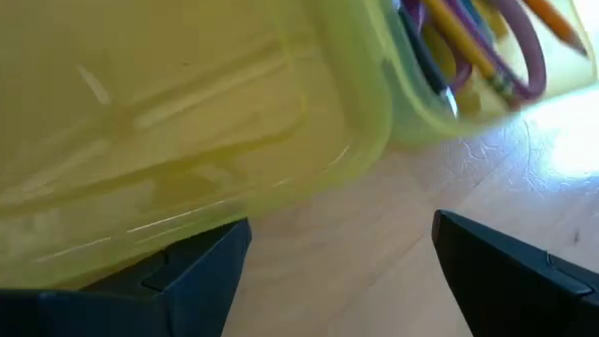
Determine whether point [174, 315] is located at a distance greater than 3 cm from the camera. Answer yes or no.
=> Yes
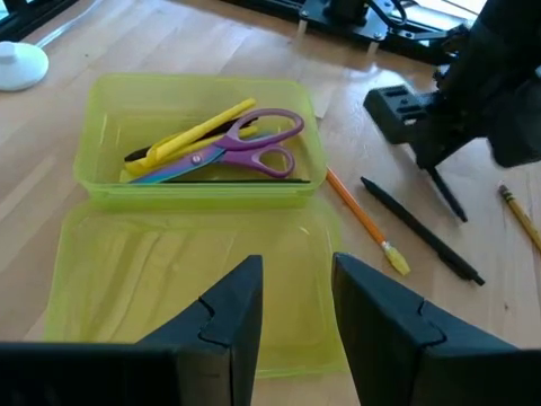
Determine whether point [10, 84] is located at a distance greater than 80 cm from the camera. Answer yes or no.
=> No
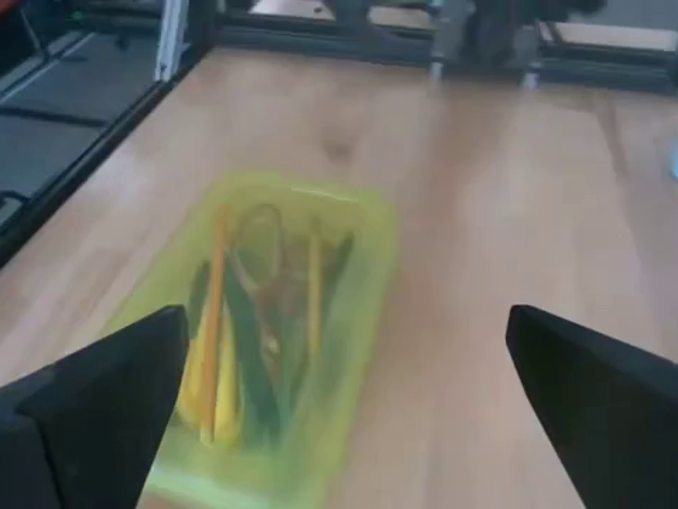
Determine whether point [596, 259] is located at a distance greater than 60 cm from the camera. Answer yes or no.
=> No
